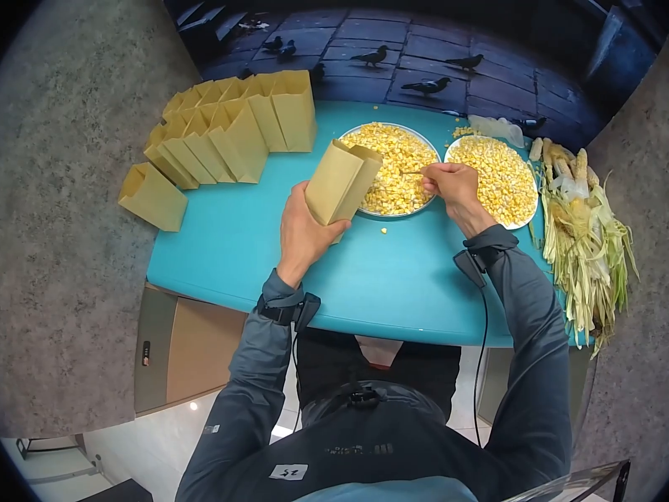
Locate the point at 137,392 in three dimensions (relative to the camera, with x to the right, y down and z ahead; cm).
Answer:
(-53.7, 37.6, 45.8)

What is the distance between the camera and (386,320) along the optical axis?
0.45 m

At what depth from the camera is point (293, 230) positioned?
1.295ft

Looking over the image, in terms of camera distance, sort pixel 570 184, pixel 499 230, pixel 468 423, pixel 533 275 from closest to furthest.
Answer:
pixel 533 275
pixel 499 230
pixel 570 184
pixel 468 423

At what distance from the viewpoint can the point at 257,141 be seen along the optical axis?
514 millimetres

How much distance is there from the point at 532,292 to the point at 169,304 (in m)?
0.85

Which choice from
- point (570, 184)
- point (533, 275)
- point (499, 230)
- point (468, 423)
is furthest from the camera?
point (468, 423)

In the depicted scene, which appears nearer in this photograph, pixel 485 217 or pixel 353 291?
pixel 485 217

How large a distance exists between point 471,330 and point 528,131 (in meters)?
0.57

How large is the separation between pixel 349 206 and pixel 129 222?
0.50 metres

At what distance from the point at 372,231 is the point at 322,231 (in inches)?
5.20

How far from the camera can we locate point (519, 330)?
313mm

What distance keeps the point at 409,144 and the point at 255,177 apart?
1.152 ft

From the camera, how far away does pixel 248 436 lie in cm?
28.0

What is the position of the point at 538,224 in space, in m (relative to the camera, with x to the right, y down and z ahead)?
(0.477, -0.063, 0.458)

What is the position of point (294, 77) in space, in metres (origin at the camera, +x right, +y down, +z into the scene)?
(-0.088, -0.361, 0.442)

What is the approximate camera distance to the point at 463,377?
3.349 feet

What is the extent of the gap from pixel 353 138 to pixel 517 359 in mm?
553

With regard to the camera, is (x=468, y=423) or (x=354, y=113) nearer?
(x=354, y=113)

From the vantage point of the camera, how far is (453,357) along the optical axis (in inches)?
25.34

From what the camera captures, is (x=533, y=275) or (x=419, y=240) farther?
(x=419, y=240)

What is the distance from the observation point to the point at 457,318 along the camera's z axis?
17.05 inches

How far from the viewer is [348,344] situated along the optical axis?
700mm
